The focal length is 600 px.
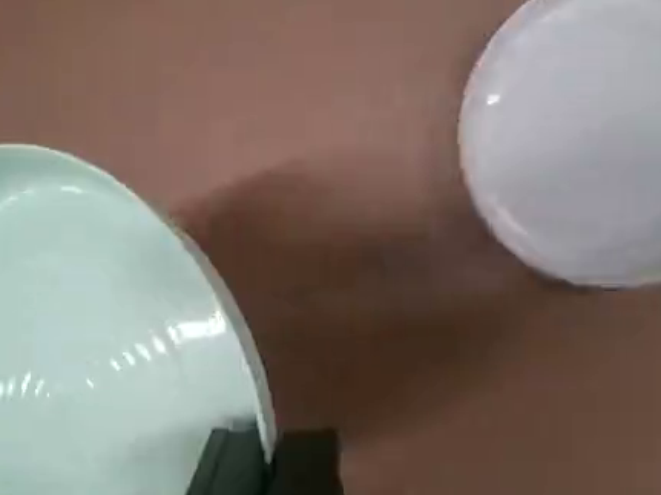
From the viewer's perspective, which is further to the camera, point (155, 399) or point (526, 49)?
point (526, 49)

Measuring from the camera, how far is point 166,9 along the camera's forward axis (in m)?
0.385

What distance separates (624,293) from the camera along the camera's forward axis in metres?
0.372

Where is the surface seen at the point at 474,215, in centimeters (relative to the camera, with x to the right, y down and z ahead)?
(9.0, -2.0, 37.7)

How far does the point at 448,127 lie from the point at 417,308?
11.6cm

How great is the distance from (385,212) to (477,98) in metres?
0.088

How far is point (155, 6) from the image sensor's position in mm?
386

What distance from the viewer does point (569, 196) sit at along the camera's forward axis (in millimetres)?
367

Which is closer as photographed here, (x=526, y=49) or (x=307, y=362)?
(x=526, y=49)

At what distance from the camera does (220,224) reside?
398 mm

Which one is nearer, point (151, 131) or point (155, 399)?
point (155, 399)

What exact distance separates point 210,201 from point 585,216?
0.778 feet

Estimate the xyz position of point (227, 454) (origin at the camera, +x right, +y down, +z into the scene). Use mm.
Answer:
(-23, 46, 128)

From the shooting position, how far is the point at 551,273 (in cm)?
36.0

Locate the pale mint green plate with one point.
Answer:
[46,344]

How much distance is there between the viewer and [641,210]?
14.28 inches

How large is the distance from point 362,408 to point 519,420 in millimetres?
103

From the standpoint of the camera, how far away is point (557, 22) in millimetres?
354
